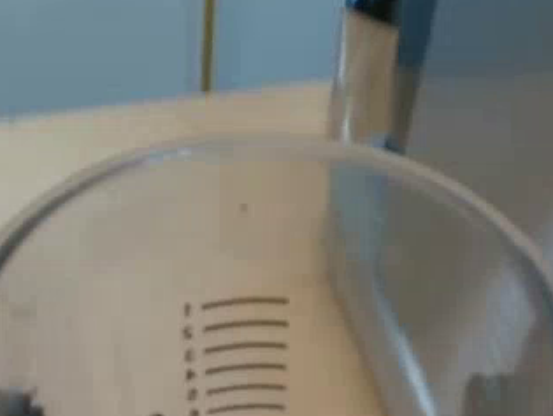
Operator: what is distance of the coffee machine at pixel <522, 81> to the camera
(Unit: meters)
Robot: Roughly 0.284 m.
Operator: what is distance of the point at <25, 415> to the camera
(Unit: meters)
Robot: Roughly 0.101 m.
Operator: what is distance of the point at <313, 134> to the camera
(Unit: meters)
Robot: Roughly 0.556 m.
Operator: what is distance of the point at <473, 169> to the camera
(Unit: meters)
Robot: Roughly 0.316 m.
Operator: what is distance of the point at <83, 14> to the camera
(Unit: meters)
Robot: Roughly 1.014 m.
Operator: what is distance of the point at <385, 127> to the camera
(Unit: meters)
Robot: Roughly 0.445 m.
